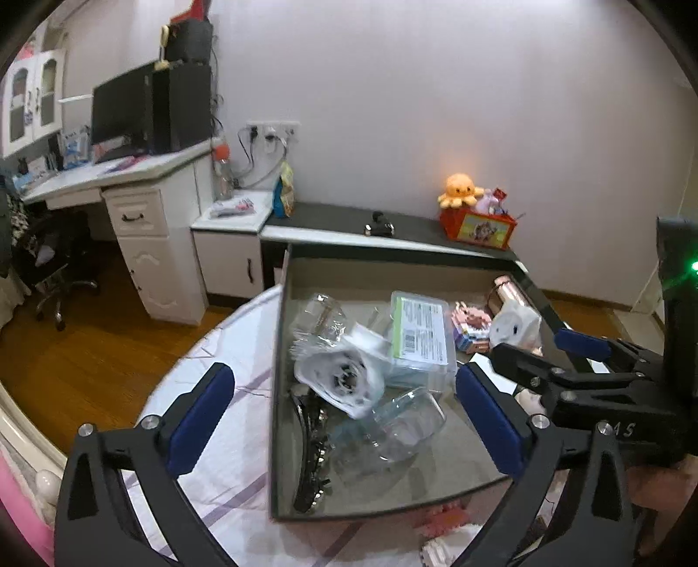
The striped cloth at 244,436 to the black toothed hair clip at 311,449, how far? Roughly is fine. 2 in
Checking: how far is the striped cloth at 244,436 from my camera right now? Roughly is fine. 6 in
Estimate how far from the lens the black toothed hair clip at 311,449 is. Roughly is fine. 6 in
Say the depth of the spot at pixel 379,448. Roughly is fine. 6 in
